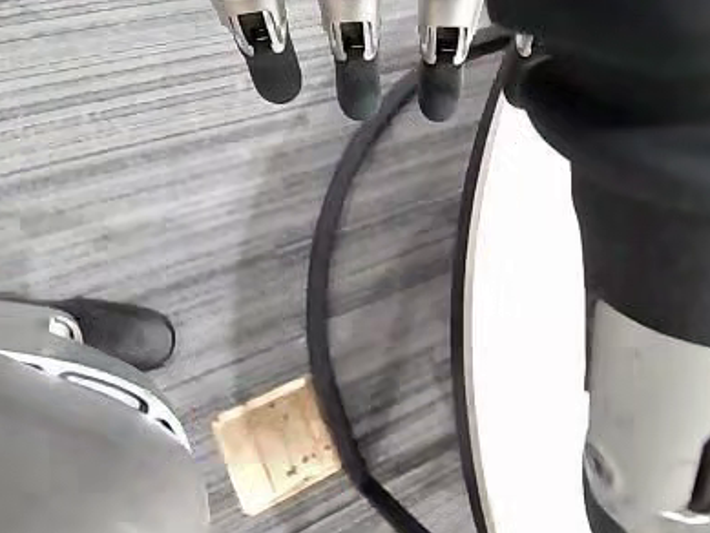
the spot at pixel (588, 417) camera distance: 3.2 in
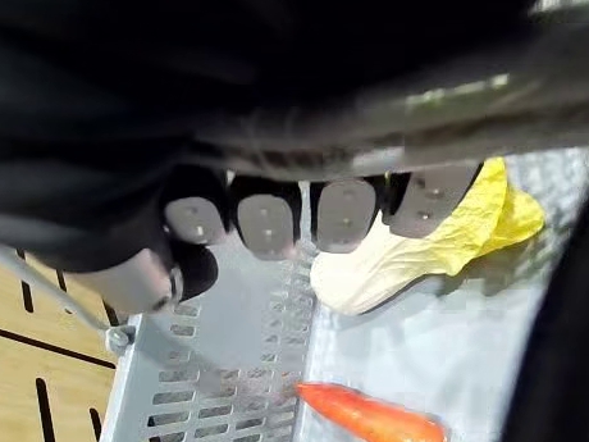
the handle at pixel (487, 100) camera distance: 2.2 in
